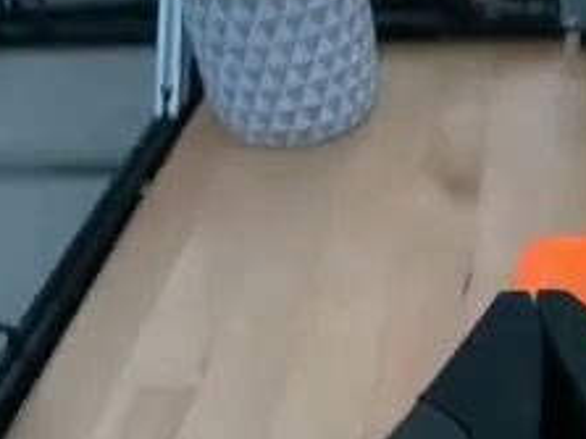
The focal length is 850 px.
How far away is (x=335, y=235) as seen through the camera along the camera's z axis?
547 millimetres

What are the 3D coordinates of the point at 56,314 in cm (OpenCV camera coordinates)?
(-13.6, 5.5, 53.9)

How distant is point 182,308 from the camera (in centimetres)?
52.2

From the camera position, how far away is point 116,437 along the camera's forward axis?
0.460 metres

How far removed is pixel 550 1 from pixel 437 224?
0.949 ft

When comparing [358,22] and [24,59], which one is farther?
[24,59]

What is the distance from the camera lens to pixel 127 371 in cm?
49.3

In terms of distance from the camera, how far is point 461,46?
2.310 ft

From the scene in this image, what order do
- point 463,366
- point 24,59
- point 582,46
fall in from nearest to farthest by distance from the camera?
point 463,366, point 582,46, point 24,59

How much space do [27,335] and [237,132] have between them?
0.670ft

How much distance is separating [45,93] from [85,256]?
32.8 centimetres

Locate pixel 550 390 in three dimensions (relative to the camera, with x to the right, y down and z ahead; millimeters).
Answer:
(27, 18, 85)

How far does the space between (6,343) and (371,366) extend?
0.213m

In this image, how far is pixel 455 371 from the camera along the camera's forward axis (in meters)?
0.082

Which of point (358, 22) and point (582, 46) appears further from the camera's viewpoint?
point (582, 46)

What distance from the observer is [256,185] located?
0.604 meters

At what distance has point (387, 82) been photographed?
2.228 feet

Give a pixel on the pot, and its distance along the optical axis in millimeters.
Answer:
(271,11), 567 millimeters
